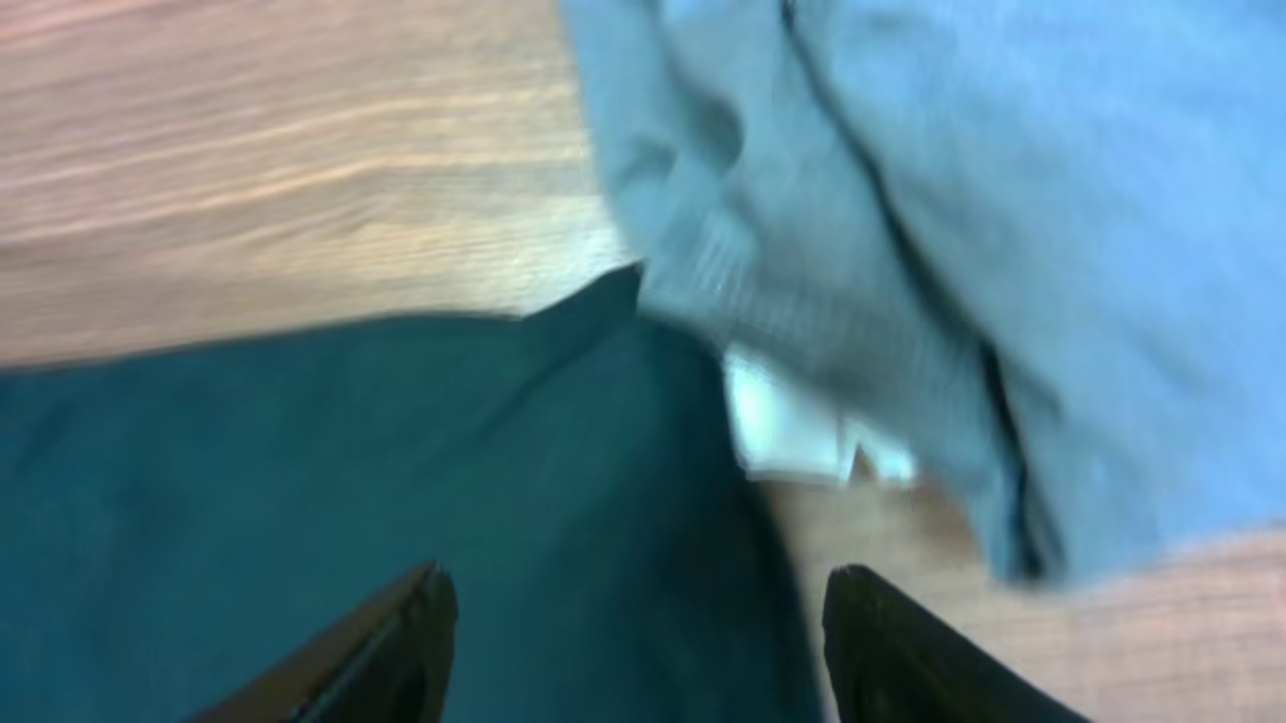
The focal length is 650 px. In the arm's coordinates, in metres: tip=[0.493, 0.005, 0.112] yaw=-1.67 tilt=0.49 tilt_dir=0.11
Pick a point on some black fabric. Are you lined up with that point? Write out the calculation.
Black fabric: pixel (238, 474)
Going straight down, the gripper lands at: (677, 487)
Error right in the picture ≈ -0.155 m
Error up in the picture ≈ 0.000 m
Picture right, in the arm's axes = (cos(yaw), sin(yaw)) = (cos(-1.67), sin(-1.67)) = (-0.099, -0.995)
Picture up, in the arm's axes = (-sin(yaw), cos(yaw)) = (0.995, -0.099)
Move = error right * picture right + error up * picture up = -0.155 * (-0.099, -0.995) + 0.000 * (0.995, -0.099) = (0.015, 0.154) m
New position = tip + move = (0.493, 0.005) + (0.015, 0.154) = (0.508, 0.159) m
Distance to move = sqrt(0.015^2 + 0.154^2) = 0.155 m
Lined up (within 0.02 m)? 0.155 >= 0.02, so no
